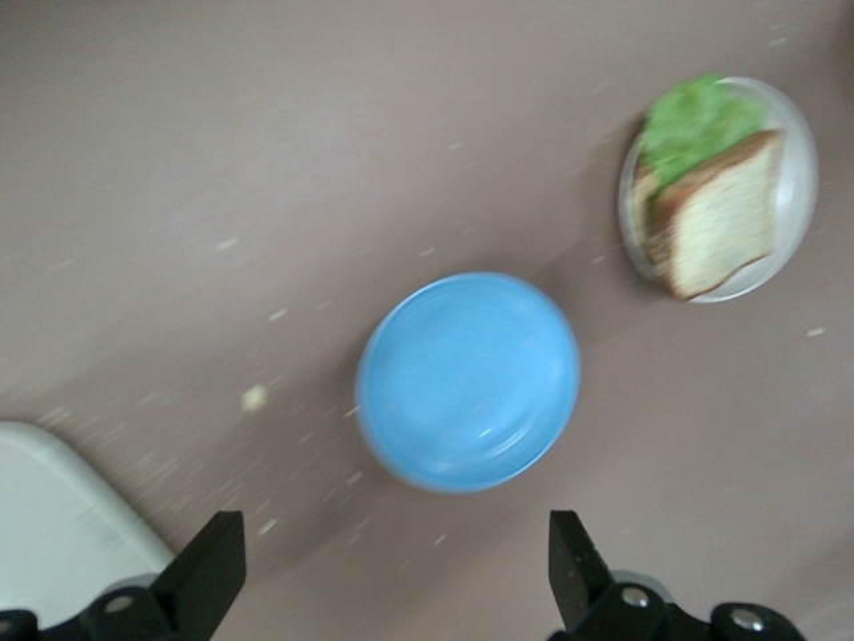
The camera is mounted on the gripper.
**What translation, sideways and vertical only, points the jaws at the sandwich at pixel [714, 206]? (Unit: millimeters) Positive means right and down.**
245, -138

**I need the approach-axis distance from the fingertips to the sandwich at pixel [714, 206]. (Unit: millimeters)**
276

